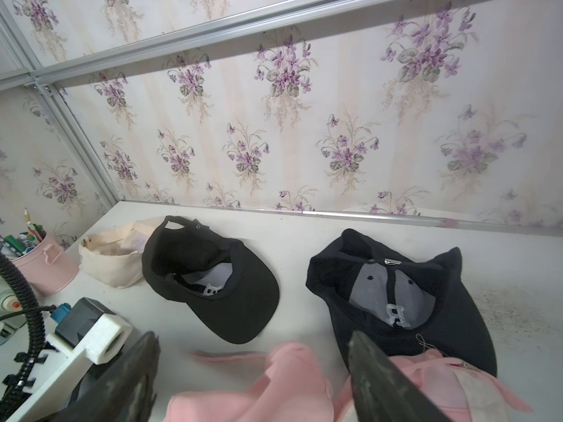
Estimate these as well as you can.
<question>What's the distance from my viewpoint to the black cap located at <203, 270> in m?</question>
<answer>0.499m.</answer>
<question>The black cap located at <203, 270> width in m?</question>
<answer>That'd be about 0.246m.</answer>
